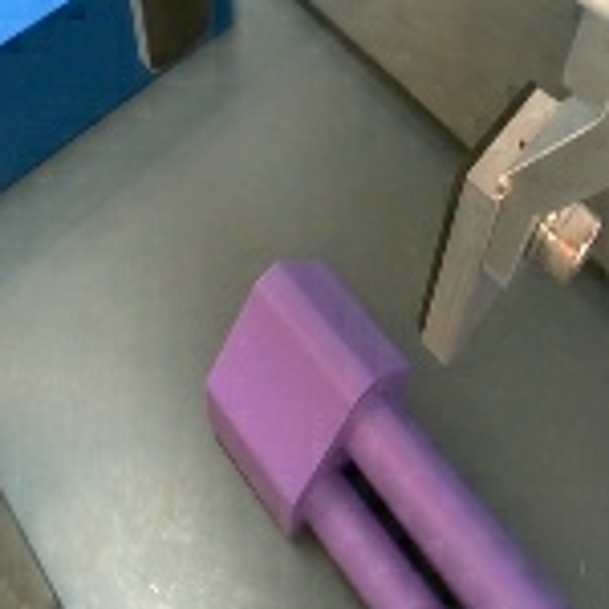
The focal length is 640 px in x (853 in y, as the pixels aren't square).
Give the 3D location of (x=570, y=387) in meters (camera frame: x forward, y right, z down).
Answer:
(0.234, 0.095, 0.022)

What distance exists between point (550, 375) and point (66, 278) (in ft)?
0.610

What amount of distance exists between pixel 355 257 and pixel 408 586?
103 millimetres

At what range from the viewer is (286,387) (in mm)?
184

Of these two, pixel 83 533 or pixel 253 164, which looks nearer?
pixel 83 533

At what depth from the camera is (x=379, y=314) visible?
245mm

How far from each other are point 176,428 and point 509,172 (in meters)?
0.148

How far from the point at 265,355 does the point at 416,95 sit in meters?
0.139

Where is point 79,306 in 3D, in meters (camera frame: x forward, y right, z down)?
(0.242, -0.088, 0.001)

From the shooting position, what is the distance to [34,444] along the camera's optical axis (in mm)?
218

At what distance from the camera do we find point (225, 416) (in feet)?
0.644

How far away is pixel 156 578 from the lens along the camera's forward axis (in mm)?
201

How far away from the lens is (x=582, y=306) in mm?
249

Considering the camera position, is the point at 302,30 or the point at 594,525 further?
the point at 302,30

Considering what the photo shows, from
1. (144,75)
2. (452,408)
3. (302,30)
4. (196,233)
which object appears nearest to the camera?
(452,408)

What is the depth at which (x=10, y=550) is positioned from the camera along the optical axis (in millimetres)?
196

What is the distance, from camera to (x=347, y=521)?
0.189 meters

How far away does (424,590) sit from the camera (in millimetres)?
186

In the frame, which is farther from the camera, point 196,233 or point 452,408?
point 196,233

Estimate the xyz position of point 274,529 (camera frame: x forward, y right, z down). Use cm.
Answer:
(20.9, -1.0, 5.5)

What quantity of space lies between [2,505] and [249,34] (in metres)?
0.198

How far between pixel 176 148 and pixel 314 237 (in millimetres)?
71

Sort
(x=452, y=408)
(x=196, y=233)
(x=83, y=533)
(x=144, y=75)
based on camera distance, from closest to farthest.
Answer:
(x=83, y=533) → (x=452, y=408) → (x=196, y=233) → (x=144, y=75)
